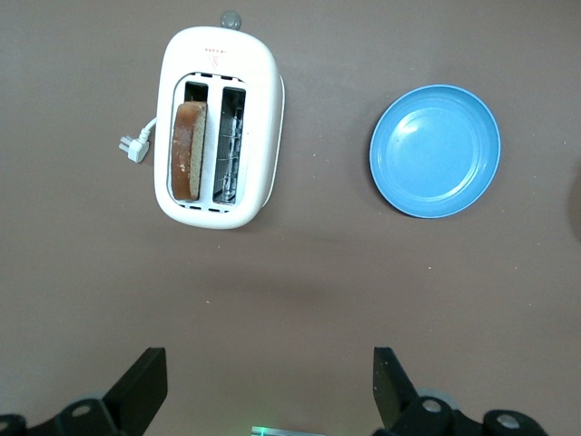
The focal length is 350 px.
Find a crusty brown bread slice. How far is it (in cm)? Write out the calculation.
Location: (188, 126)
Edge pixels: (183, 199), (191, 102)
Size in the image = sqrt((191 - 183)**2 + (199 - 102)**2) = 97 px
True size ~ 9.8 cm
Distance from the camera = focal length * true size / size in the image = 350 * 9.8 / 97 = 35.4 cm
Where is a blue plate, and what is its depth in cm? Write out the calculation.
Location: (434, 153)
Edge pixels: (387, 199), (483, 103)
Size in the image = sqrt((483 - 387)**2 + (199 - 103)**2) = 136 px
True size ~ 19.8 cm
Distance from the camera = focal length * true size / size in the image = 350 * 19.8 / 136 = 51.0 cm
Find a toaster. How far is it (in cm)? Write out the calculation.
Location: (221, 97)
Edge pixels: (208, 227), (228, 28)
Size in the image = sqrt((228 - 208)**2 + (227 - 28)**2) = 200 px
True size ~ 21.9 cm
Distance from the camera = focal length * true size / size in the image = 350 * 21.9 / 200 = 38.3 cm
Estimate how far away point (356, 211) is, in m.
0.570
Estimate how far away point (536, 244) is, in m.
0.581
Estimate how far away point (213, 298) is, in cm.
60.0
